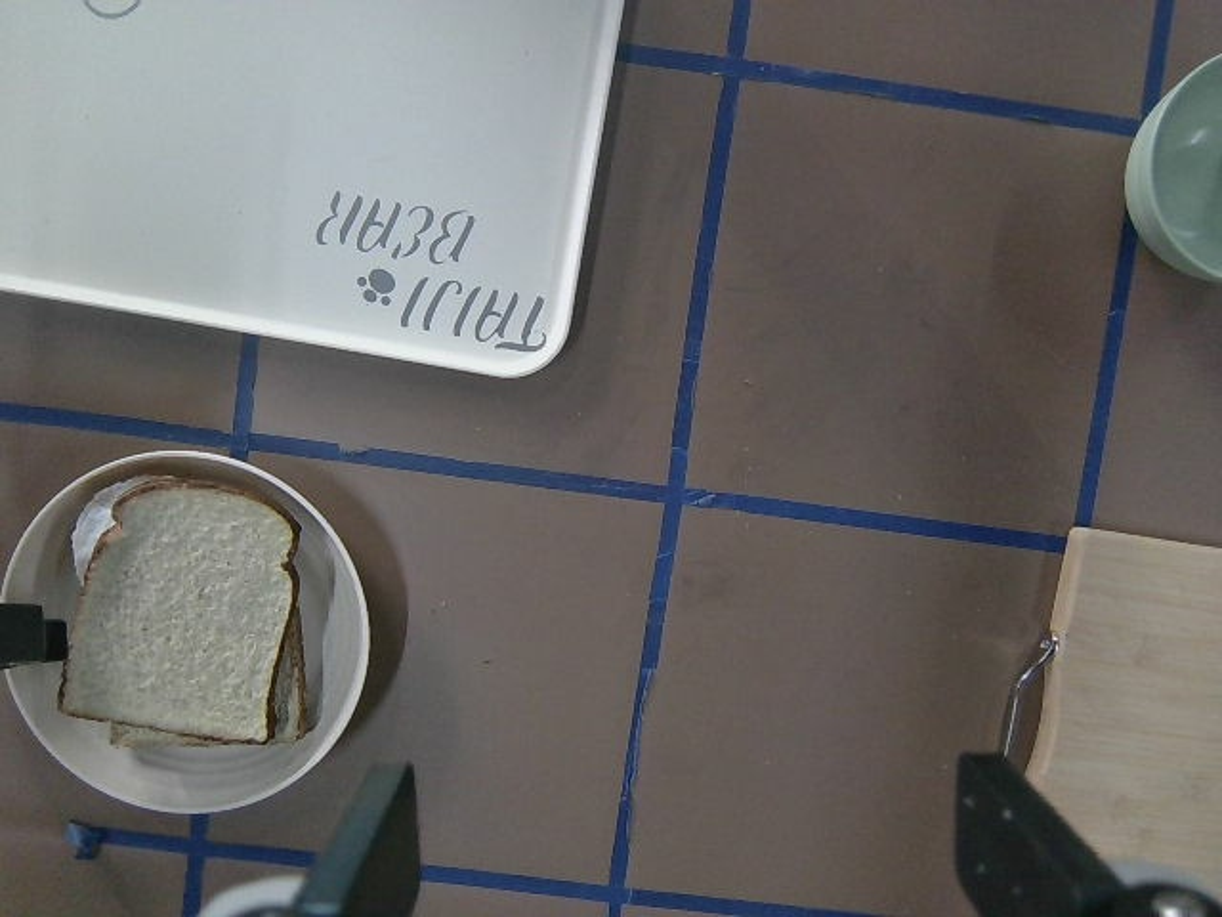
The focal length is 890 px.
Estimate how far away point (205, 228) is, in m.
0.484
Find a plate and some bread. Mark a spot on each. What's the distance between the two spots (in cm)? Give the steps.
Plate: pixel (235, 774), depth ≈ 49.7 cm
Bread: pixel (180, 639), depth ≈ 46.6 cm
Difference across the image ≈ 8.4 cm
Depth difference = 49.7 - 46.6 = 3.1 cm
Total distance = sqrt(difference across the image^2 + depth difference^2) = sqrt(8.4^2 + 3.1^2) = 9.0 cm
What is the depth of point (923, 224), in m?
0.496
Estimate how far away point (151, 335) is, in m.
0.490
